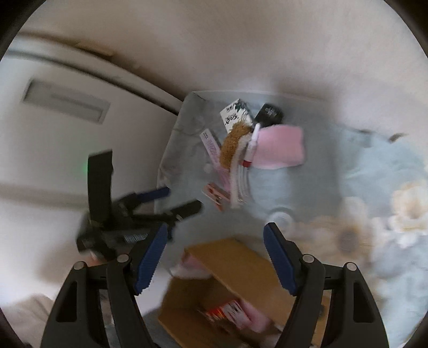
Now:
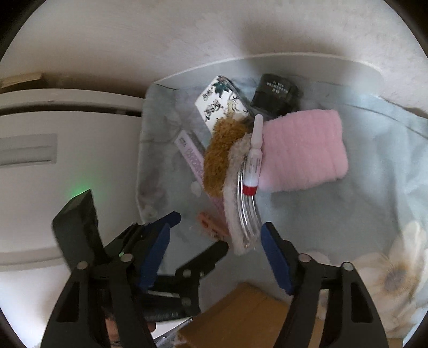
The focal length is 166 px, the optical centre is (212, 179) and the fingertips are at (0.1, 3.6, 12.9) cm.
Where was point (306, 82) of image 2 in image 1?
[290, 109]
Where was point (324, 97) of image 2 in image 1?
[299, 119]
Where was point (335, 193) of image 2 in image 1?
[296, 173]
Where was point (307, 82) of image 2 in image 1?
[290, 109]
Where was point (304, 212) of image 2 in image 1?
[276, 184]
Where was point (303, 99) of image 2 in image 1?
[285, 119]
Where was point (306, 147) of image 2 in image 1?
[281, 145]
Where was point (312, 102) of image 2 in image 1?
[290, 121]
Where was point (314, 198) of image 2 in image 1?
[283, 175]
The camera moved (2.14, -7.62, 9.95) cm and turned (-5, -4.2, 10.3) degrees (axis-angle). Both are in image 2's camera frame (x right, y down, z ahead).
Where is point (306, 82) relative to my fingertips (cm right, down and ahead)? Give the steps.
In image 1: (290, 109)
Lens distortion: too large to triangulate
Depth ~ 13.9 cm
Right of the camera ~ 10.4 cm
Down from the camera ~ -10.8 cm
From the fingertips = (right, down, depth) - fingertips = (10.4, -10.8, 13.9) - (0.1, 3.6, 12.9) = (10.3, -14.4, 1.0) cm
Would the fingertips close on that exact spot? no
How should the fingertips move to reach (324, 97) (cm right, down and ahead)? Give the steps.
In image 1: (299, 119)
Lens distortion: too large to triangulate
Depth ~ 13.6 cm
Right of the camera ~ 12.4 cm
Down from the camera ~ -9.1 cm
From the fingertips = (right, down, depth) - fingertips = (12.4, -9.1, 13.6) - (0.1, 3.6, 12.9) = (12.3, -12.7, 0.7) cm
Would the fingertips close on that exact spot? no
